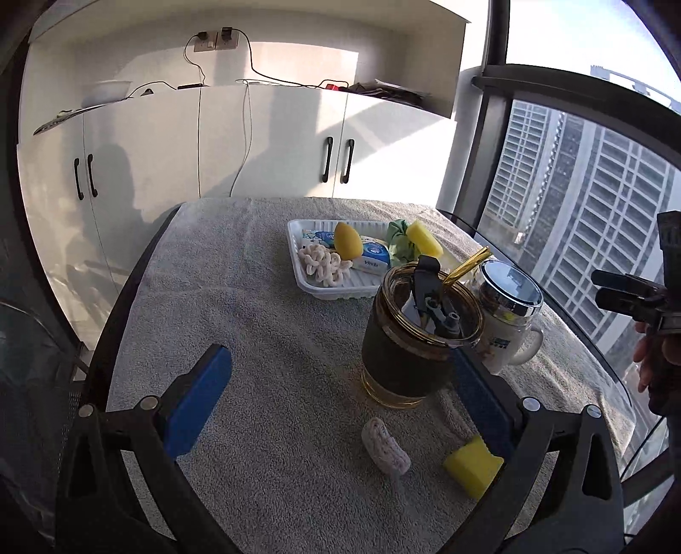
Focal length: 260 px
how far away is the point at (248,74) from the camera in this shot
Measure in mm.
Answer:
762
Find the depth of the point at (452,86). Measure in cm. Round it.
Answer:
65
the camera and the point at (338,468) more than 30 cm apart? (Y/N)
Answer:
N
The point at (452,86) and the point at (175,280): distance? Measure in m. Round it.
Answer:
0.94
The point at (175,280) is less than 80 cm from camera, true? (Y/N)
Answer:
Y
